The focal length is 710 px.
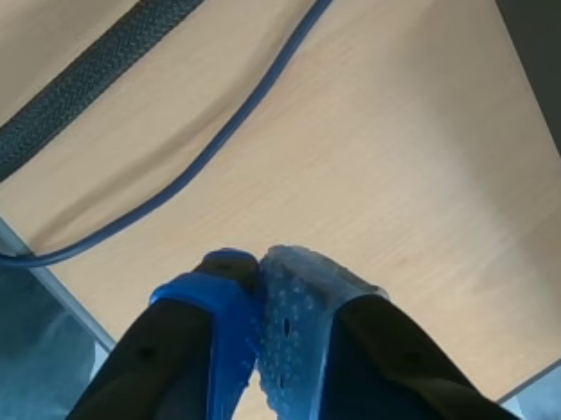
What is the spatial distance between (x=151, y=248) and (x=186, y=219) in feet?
0.070

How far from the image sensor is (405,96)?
1.073 ft

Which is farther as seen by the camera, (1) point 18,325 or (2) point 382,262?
(1) point 18,325

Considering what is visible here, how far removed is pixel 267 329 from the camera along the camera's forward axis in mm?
128

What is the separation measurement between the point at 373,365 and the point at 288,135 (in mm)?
234

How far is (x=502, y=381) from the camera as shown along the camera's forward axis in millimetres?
409

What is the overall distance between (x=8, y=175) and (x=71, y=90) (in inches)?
1.77

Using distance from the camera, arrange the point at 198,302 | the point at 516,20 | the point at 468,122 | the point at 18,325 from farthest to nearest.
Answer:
the point at 18,325
the point at 468,122
the point at 516,20
the point at 198,302

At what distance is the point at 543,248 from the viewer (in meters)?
0.378

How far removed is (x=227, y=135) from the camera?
1.014 ft

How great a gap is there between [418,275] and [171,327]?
282 mm

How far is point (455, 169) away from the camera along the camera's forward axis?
0.348 meters

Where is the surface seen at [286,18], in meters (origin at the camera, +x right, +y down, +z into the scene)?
(0.002, -0.079, 0.300)

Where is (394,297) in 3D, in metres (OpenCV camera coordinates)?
(0.057, 0.045, 0.369)

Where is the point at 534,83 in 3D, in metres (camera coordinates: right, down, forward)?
(0.113, -0.056, 0.334)

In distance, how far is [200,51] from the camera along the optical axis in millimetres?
297

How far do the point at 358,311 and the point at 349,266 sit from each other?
0.251 metres

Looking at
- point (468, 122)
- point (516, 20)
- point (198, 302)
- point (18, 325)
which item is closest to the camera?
point (198, 302)

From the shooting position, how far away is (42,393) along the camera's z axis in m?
0.627

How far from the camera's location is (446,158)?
0.345 m

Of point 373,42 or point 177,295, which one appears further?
point 373,42

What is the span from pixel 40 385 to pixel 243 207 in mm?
398

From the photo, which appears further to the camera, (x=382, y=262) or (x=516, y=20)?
(x=382, y=262)
